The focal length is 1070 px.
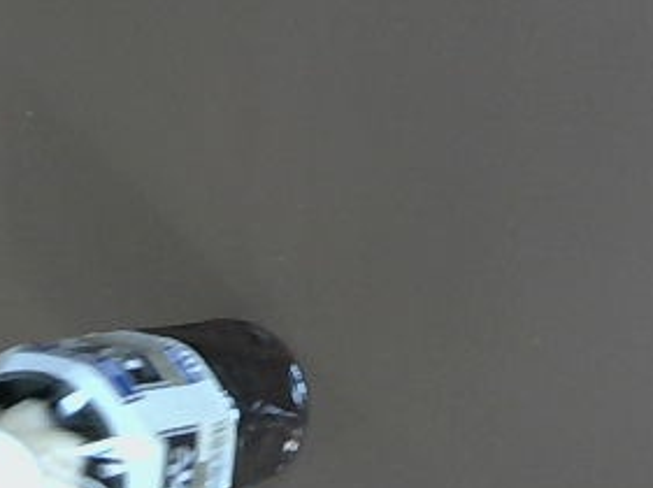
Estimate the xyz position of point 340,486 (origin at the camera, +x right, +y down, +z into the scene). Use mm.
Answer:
(5, 92, 421)

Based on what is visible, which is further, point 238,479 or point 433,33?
point 433,33

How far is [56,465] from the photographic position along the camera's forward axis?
24.8 centimetres

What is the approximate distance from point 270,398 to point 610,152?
15.4 centimetres

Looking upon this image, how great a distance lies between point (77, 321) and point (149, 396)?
172mm

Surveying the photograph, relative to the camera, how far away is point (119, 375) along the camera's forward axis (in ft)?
0.904

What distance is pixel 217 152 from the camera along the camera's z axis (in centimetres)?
43.5

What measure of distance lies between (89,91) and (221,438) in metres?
0.190

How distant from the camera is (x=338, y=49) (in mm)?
426

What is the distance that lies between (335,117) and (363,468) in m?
0.136

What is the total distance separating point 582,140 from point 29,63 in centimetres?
23.2

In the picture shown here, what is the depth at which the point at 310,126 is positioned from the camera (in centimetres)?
42.8

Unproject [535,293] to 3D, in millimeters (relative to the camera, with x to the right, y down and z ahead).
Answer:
(77, 18, 408)

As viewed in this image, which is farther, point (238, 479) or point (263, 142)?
point (263, 142)

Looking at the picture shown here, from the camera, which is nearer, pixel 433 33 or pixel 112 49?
pixel 433 33

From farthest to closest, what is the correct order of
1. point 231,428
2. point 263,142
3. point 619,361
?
point 263,142
point 619,361
point 231,428

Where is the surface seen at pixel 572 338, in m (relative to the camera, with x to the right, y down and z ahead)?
(0.090, 0.034, 0.405)

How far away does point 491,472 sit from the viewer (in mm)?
409

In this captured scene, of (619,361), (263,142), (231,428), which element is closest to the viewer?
(231,428)

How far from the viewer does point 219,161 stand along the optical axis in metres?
0.435

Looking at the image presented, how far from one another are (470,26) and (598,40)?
4.8cm

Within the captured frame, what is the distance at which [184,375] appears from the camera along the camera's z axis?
313 millimetres

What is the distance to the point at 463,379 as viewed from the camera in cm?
41.3
